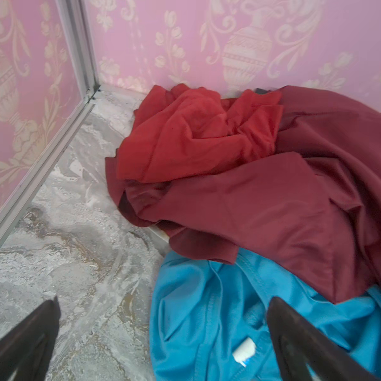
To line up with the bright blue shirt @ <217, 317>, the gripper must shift right.
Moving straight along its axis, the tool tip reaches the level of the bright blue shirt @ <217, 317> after 87 millimetres.
